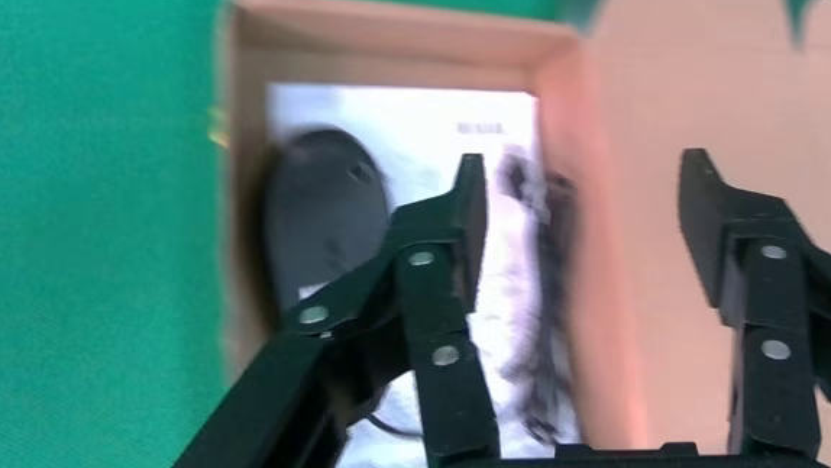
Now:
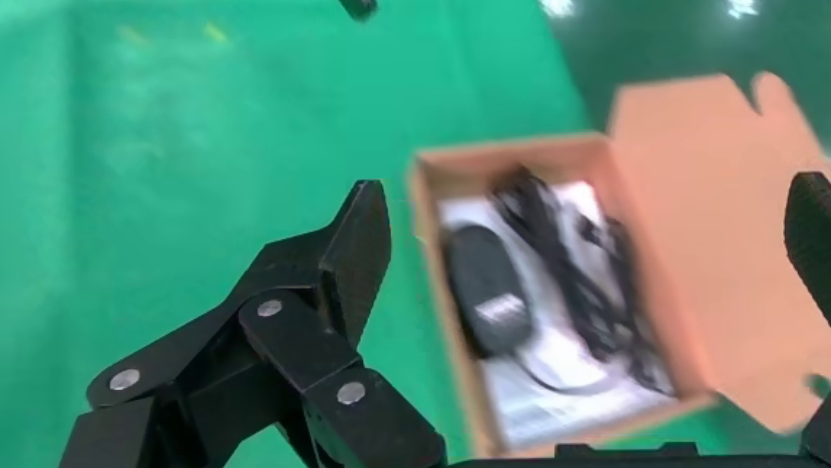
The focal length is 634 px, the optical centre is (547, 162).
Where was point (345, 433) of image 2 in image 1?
on the gripper
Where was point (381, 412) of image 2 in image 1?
on the gripper
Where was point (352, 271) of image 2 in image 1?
on the gripper
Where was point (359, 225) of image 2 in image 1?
on the gripper
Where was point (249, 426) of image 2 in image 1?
on the gripper
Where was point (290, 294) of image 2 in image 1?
on the gripper
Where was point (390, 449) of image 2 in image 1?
on the gripper
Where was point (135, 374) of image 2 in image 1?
on the gripper
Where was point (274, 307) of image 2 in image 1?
on the gripper
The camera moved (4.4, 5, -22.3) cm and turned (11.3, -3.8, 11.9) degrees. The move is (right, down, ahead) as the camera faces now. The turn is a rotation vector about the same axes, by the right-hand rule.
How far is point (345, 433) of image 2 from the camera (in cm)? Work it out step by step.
Same point in image 1: it moves with the camera, so can't triangulate
Depth ≈ 7.6 cm
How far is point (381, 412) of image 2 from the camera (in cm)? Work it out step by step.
Same point in image 1: it moves with the camera, so can't triangulate
Depth ≈ 7.9 cm
